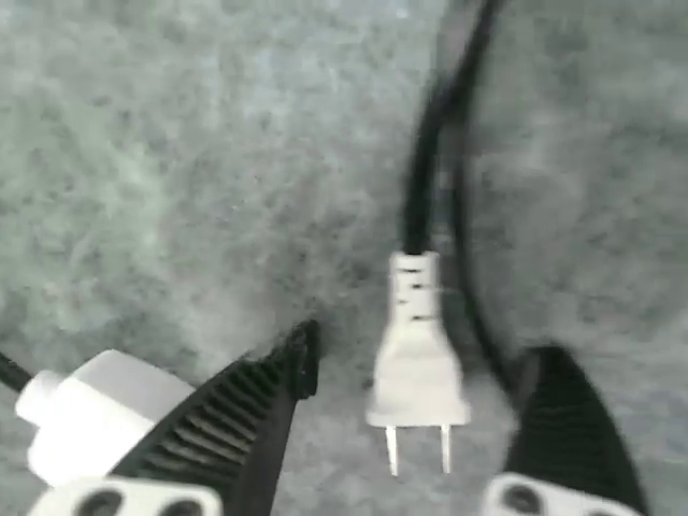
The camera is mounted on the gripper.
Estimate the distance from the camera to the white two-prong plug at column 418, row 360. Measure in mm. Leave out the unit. 105
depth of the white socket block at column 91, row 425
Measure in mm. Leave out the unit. 104
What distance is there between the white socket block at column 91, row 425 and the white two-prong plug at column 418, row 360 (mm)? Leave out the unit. 71
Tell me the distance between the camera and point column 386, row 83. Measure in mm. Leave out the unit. 96
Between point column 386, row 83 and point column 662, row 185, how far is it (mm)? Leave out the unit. 61
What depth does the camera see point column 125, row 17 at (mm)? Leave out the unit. 95
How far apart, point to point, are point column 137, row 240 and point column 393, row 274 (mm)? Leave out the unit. 57
